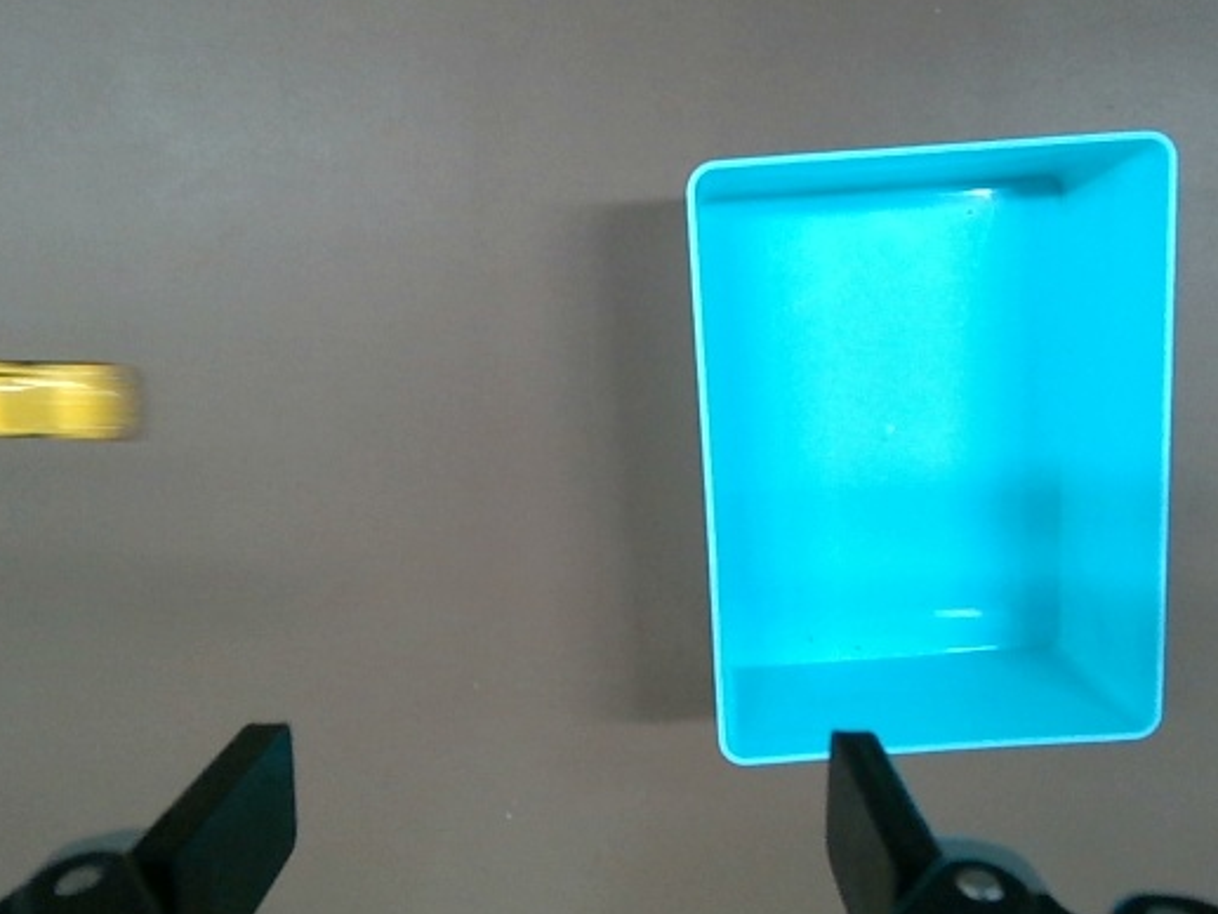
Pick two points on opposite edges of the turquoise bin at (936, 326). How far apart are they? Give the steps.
Actual size ≈ 25.3 cm
Edges: (705, 461), (1168, 434)
Apparent size = √((1168 − 705)² + (461 − 434)²) = 464 px
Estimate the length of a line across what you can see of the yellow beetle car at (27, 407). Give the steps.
Actual size ≈ 4.8 cm
Edges: (27, 435), (29, 360)
Apparent size = √((29 − 27)² + (435 − 360)²) = 75 px
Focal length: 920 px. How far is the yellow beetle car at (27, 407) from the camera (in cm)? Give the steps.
Distance = focal length × actual size / apparent size = 920 × 4.8 / 75 = 58.9 cm
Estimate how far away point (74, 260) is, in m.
0.557
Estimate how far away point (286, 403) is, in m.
0.570
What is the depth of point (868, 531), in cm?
57.7
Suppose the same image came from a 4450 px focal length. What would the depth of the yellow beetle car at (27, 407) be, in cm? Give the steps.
Distance = focal length × actual size / apparent size = 4450 × 4.8 / 75 = 284.8 cm
